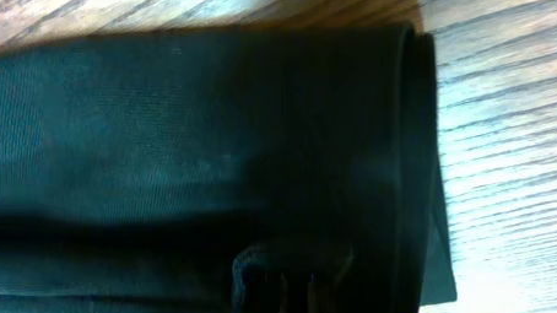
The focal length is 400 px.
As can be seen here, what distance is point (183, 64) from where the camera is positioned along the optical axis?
0.420ft

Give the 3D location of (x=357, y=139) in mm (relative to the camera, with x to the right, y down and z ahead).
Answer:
(26, -6, 128)

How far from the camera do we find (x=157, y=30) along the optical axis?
0.125m

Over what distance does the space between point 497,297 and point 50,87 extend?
21.2 centimetres

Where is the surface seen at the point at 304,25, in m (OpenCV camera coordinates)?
(0.008, -0.039, 0.118)

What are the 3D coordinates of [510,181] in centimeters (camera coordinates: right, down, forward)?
(8.7, 0.9, 14.4)

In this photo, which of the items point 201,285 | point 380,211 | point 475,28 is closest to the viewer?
point 475,28

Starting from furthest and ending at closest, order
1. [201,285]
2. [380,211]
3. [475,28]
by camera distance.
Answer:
1. [201,285]
2. [380,211]
3. [475,28]

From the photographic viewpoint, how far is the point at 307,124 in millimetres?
130

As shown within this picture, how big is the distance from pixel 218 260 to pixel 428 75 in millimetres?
106

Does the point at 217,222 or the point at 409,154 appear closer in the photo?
the point at 409,154

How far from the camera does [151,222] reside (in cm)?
16.0

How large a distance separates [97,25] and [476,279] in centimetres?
18.7

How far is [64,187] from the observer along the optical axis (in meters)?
0.160

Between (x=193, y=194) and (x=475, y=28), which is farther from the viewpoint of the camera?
(x=193, y=194)

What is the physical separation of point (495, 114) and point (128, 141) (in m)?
0.126

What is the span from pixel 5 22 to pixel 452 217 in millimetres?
176

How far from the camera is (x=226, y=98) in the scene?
130 mm

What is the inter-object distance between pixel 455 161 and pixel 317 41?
6.8 centimetres

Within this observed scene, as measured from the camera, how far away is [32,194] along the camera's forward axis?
165 millimetres

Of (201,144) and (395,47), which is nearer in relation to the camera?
(395,47)

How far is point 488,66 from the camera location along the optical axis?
11.8 centimetres

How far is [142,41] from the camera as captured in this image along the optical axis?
127 mm
